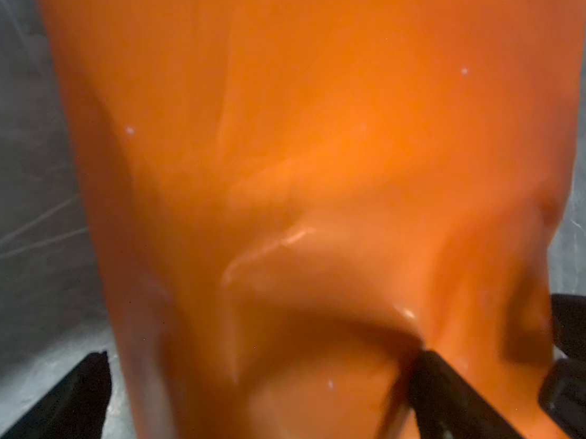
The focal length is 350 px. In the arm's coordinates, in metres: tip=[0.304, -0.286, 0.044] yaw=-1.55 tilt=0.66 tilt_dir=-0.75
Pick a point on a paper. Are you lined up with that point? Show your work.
Paper: pixel (324, 99)
Spot straight below the gripper: (261, 377)
Offset right in the image ~ -0.002 m
Offset up in the image ~ 0.065 m
Image right, in the arm's axes = (cos(yaw), sin(yaw)) = (cos(-1.55), sin(-1.55)) = (0.021, -1.000)
Image up, in the arm's axes = (-sin(yaw), cos(yaw)) = (1.000, 0.021)
Move = offset right * image right + offset up * image up = -0.002 * (0.021, -1.000) + 0.065 * (1.000, 0.021) = (0.065, 0.003) m
Goal = tip + move = (0.304, -0.286) + (0.065, 0.003) = (0.369, -0.283) m
Distance to move = sqrt(0.065**2 + 0.003**2) = 0.065 m
Lined up (within 0.02 m)? 0.065 >= 0.02, so no
